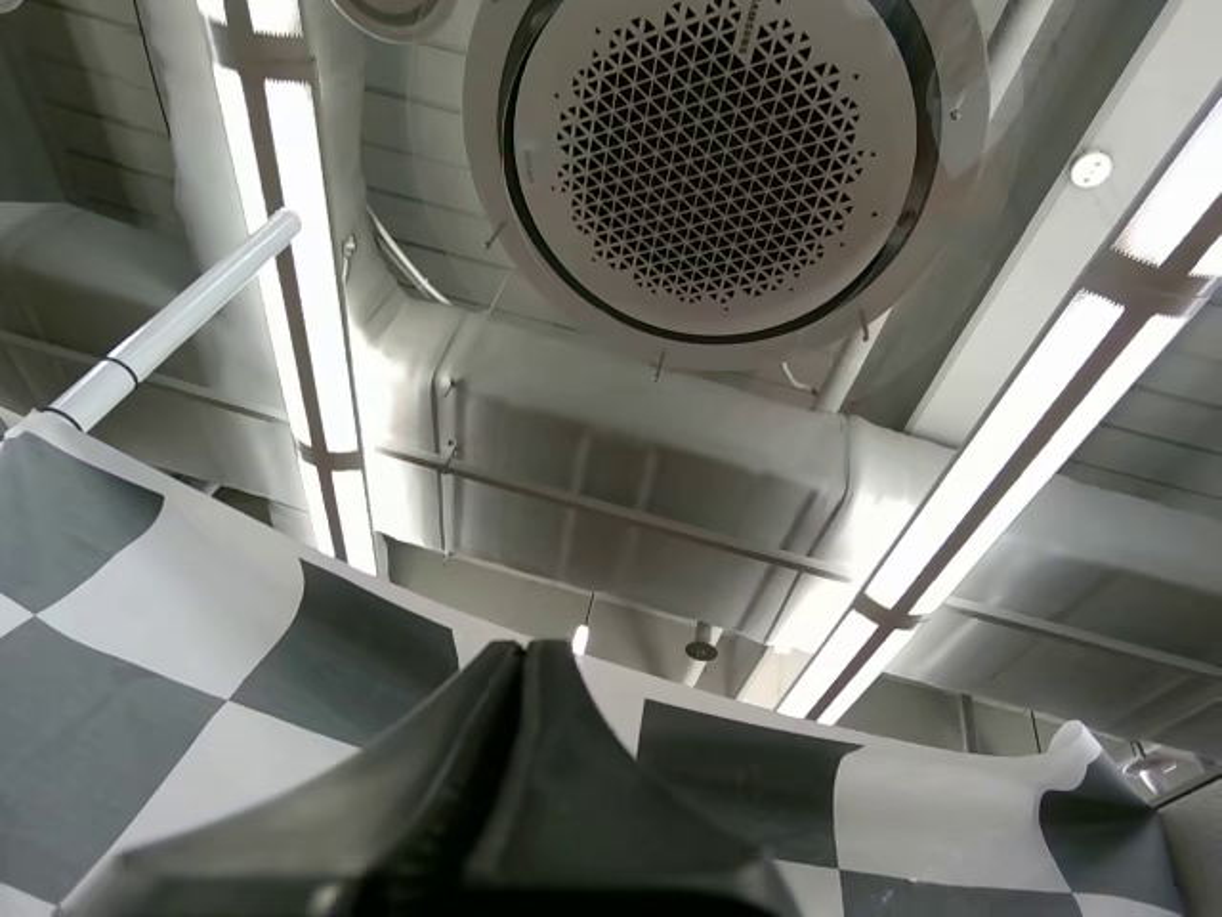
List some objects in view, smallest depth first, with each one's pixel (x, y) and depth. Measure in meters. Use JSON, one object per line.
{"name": "black and white checkered sheet", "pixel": [170, 661], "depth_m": 0.568}
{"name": "white metal pole", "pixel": [121, 371], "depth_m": 0.643}
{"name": "fluorescent light fixture", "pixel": [1192, 184], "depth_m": 1.082}
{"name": "fluorescent light fixture", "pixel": [1158, 331], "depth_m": 1.227}
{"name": "fluorescent light fixture", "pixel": [1060, 354], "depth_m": 1.314}
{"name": "fluorescent light fixture", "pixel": [291, 104], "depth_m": 1.512}
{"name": "fluorescent light fixture", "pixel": [233, 107], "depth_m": 1.516}
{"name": "fluorescent light fixture", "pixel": [896, 642], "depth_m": 1.768}
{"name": "fluorescent light fixture", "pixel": [854, 631], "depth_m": 1.803}
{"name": "fluorescent light fixture", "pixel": [317, 514], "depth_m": 2.346}
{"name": "fluorescent light fixture", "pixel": [356, 524], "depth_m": 2.369}

